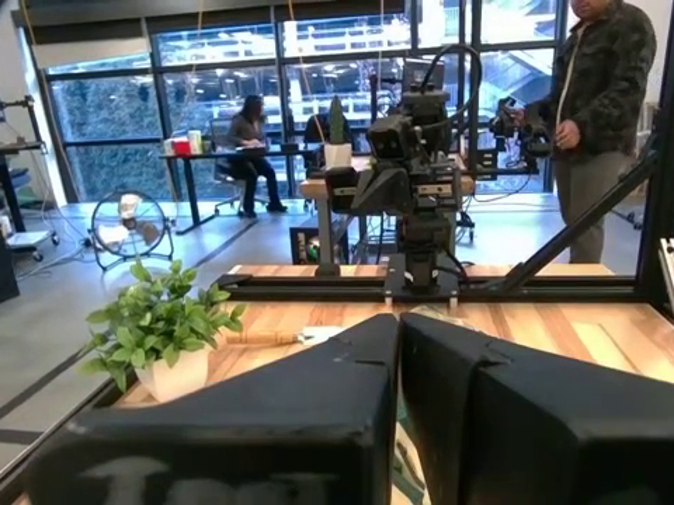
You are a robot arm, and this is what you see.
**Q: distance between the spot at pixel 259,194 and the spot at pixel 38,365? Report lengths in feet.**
9.0ft

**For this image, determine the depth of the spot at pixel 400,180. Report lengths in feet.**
1.8ft

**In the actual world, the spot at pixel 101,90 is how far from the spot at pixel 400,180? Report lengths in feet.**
16.6ft

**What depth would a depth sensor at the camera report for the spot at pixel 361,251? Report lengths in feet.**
9.9ft

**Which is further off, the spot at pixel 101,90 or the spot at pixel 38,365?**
The spot at pixel 101,90

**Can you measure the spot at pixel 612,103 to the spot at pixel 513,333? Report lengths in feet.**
3.8ft

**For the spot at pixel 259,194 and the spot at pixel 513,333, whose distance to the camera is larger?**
The spot at pixel 259,194

